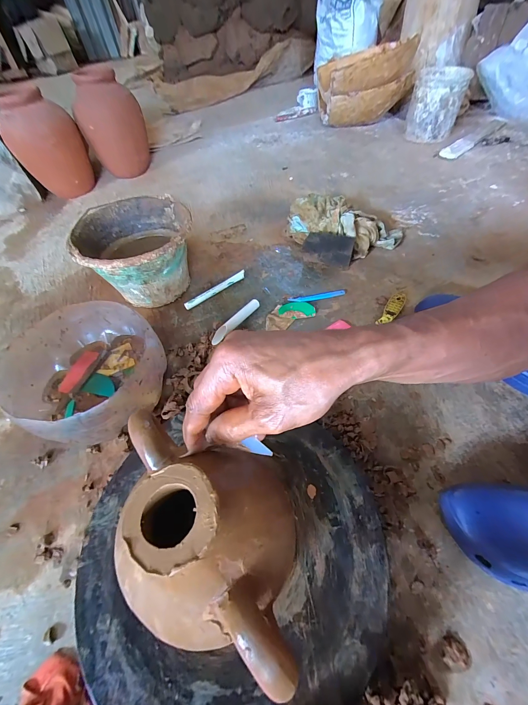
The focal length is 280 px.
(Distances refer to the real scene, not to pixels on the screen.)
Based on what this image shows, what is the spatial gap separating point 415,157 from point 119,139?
107.1cm

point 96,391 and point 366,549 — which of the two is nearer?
point 366,549

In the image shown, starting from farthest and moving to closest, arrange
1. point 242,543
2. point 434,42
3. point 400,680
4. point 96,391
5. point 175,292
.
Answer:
point 434,42 → point 175,292 → point 96,391 → point 400,680 → point 242,543

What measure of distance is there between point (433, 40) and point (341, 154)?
65.3 cm

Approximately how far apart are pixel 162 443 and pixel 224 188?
989 millimetres

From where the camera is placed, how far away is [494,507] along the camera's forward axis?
356 millimetres

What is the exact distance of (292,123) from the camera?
1.313 m

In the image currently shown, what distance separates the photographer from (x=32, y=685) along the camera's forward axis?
0.327 meters

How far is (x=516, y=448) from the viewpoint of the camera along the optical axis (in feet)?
1.451

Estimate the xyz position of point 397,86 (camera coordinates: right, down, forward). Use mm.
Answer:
(496, -990, 1057)

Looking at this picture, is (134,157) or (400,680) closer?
(400,680)

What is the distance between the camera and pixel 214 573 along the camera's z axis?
180 mm

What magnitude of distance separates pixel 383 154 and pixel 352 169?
0.153 meters

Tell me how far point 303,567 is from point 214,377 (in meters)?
0.252

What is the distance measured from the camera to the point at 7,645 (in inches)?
13.92

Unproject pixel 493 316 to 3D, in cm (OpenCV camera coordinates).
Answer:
(18.6, -2.9, 23.0)

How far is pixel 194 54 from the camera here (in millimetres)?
1796

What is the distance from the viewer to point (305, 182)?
986mm

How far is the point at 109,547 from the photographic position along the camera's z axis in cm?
33.3

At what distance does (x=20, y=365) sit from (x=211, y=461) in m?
0.467

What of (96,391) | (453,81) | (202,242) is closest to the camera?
(96,391)

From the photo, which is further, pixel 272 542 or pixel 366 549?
pixel 366 549

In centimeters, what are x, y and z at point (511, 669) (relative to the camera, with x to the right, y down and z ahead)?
(27.3, 34.9, 31.3)
